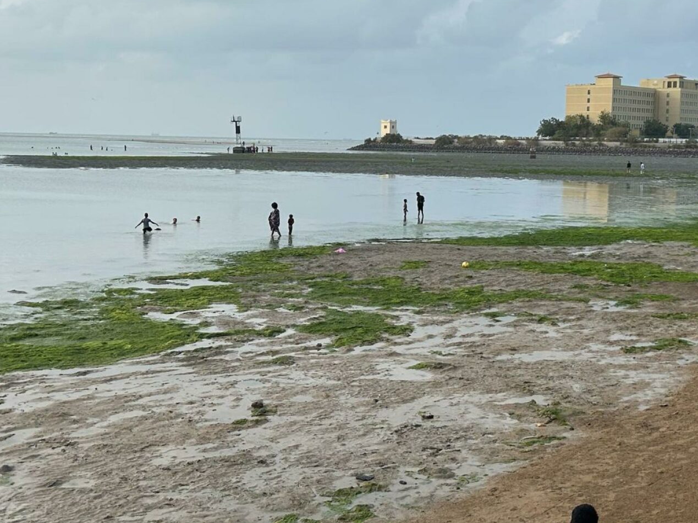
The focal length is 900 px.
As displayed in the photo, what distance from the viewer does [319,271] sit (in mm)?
29336

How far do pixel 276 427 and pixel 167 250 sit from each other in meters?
23.1

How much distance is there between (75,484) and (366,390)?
5563 millimetres

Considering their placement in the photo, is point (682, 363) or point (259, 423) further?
point (682, 363)

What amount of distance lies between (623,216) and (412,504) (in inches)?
1658

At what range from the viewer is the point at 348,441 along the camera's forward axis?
41.0 ft

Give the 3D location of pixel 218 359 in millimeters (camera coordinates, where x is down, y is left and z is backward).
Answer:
(1900, 2546, -17520)

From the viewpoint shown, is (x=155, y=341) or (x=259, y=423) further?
(x=155, y=341)

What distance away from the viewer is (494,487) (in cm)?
1070

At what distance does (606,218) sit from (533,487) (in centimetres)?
3993

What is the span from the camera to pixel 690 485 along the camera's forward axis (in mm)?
10456

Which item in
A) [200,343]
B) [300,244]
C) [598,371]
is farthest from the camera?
[300,244]

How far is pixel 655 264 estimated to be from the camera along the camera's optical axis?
30.3m

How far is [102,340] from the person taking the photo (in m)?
19.3

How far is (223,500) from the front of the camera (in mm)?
10502

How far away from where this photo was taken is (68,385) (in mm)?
15696

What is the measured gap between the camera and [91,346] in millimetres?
18699

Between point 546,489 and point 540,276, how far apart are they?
1756 centimetres

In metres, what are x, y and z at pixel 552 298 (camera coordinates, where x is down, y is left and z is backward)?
(0.97, -5.37, -23.80)

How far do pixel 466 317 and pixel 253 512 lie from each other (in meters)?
12.1

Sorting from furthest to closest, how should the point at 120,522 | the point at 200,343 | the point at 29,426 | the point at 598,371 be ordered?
the point at 200,343, the point at 598,371, the point at 29,426, the point at 120,522

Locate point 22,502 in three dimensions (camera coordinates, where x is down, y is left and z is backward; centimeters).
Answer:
(276, 374, -1040)

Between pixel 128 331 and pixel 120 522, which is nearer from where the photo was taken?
pixel 120 522
